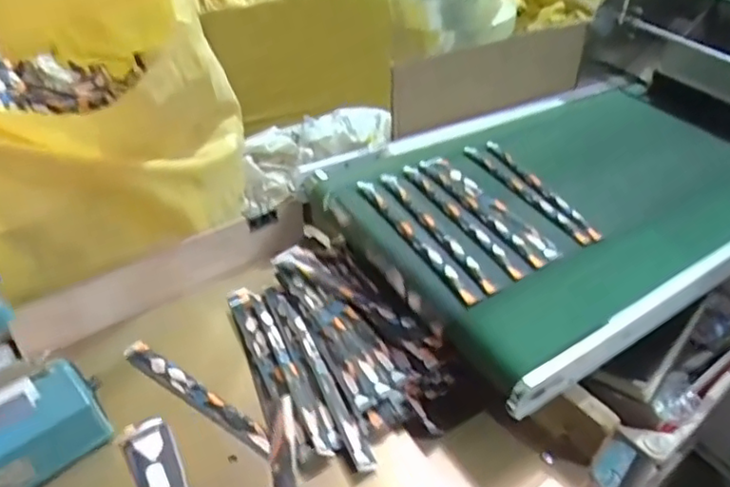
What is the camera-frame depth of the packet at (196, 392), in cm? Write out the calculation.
Edge pixels: (128, 347), (269, 447)
Actual size across the view ≈ 18.3 cm
Size in the image = √((269 - 128)² + (447 - 347)²) = 173 px
Focal length ≈ 590 px
Depth = focal length · actual size / size in the image = 590 · 18.3 / 173 = 62.4 cm
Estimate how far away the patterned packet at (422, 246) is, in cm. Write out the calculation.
Edge pixels: (363, 181), (477, 303)
Actual size across the view ≈ 19.3 cm
Size in the image = √((477 - 363)² + (303 - 181)²) = 167 px
Depth = focal length · actual size / size in the image = 590 · 19.3 / 167 = 68.2 cm
